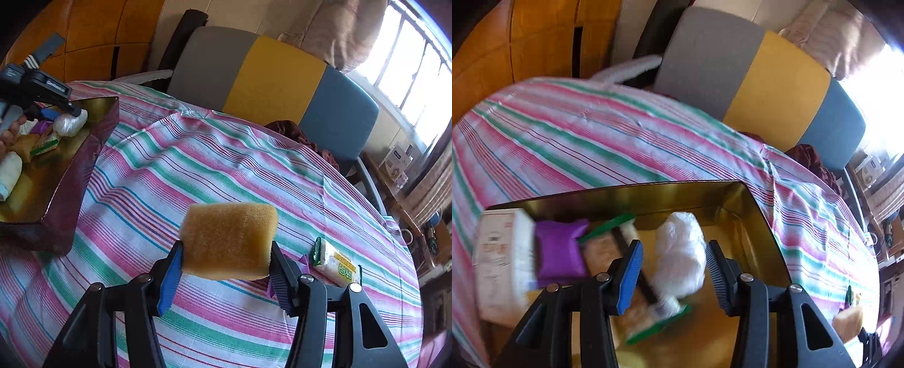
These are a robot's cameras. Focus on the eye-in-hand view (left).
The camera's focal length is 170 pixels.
Prompt: What's the camera depth reading for the yellow-brown sponge located at (x=229, y=235)? Reply in plain English.
Response: Around 11 cm.

Prompt: Can I get the width of the yellow-brown sponge located at (x=229, y=235)? Reply in plain English.
Response: I'd put it at 6 cm.

Prompt: How far away does the striped tablecloth located at (x=198, y=170) sit from the point where this was shot? Reply in plain English.
Response: Maybe 24 cm.

Prompt: Estimate, in the real 3D scene, the distance from the yellow-brown sponge located at (x=229, y=235) to the striped tablecloth located at (x=198, y=170). Reply in plain English.
Response: Approximately 15 cm.

